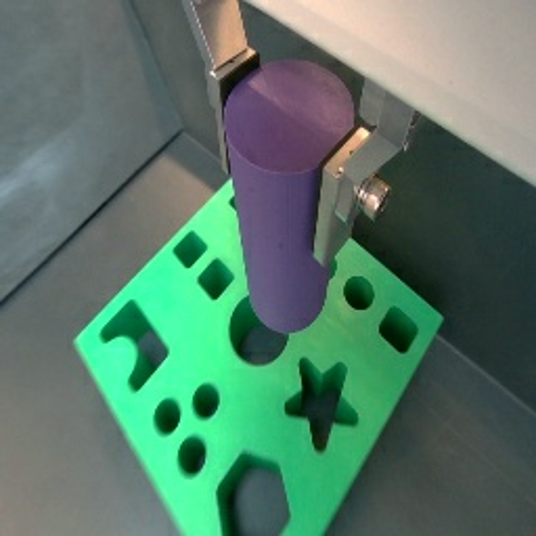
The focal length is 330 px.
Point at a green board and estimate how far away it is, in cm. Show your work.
Position in the image: (172, 359)
Edges: (113, 300), (372, 446)
Size in the image = √((372 - 113)² + (446 - 300)²) = 297 px
Real size ≈ 24.3 cm
Depth = focal length · real size / size in the image = 330 · 24.3 / 297 = 27.0 cm
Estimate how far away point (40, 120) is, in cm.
39.5
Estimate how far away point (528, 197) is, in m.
0.223
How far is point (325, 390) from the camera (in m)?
0.298
